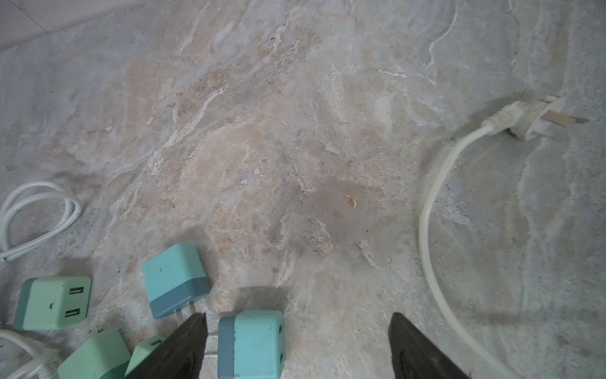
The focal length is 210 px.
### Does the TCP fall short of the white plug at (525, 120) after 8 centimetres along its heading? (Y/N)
Y

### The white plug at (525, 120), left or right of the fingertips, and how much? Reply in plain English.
That's 18 centimetres right.

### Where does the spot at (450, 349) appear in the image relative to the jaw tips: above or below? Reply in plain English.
In the image, the spot at (450, 349) is below the jaw tips.

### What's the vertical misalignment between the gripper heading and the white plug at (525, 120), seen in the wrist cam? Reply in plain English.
You need 7 centimetres up.

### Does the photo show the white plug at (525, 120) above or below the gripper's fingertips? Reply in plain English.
The white plug at (525, 120) appears above the gripper's fingertips in the photo.

